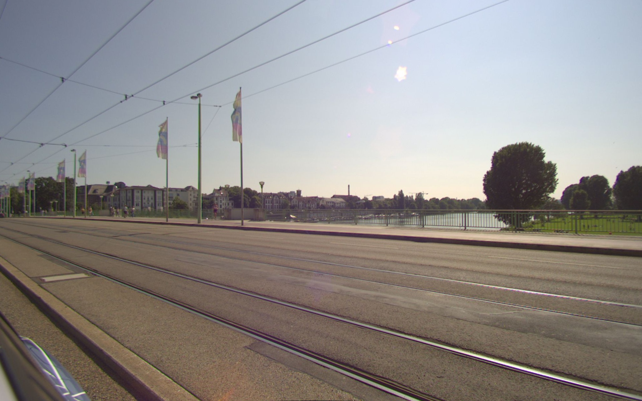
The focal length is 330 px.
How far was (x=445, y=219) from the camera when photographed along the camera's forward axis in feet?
62.7

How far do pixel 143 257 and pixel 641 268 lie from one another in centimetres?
1250

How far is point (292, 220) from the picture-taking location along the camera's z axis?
90.3 feet

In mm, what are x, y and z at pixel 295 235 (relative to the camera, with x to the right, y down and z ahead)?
(-1196, 1989, 19073)

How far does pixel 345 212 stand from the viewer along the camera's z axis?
78.1 ft

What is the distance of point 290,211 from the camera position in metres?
27.6

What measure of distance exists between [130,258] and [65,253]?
3083 millimetres

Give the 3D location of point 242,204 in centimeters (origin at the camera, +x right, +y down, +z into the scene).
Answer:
(-537, 38, 2424)

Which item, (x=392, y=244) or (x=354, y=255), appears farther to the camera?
(x=392, y=244)

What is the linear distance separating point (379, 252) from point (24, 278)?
8887 millimetres

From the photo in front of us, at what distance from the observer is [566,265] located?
321 inches

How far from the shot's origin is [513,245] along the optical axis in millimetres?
12320

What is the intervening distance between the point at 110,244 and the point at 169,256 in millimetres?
5022

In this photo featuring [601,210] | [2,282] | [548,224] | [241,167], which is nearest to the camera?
[2,282]

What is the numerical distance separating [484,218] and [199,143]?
22340 millimetres

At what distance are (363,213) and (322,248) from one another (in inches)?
441

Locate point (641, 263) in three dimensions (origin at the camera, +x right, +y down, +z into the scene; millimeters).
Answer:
(8384, 1613, 8591)

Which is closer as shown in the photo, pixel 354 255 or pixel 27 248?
pixel 354 255

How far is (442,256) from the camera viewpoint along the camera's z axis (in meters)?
9.82

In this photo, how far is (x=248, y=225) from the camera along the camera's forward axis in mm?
25622

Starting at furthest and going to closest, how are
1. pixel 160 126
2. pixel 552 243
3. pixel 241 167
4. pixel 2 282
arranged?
pixel 160 126 > pixel 241 167 > pixel 552 243 > pixel 2 282

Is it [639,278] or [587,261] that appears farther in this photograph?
[587,261]

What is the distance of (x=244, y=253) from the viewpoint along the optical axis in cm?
990
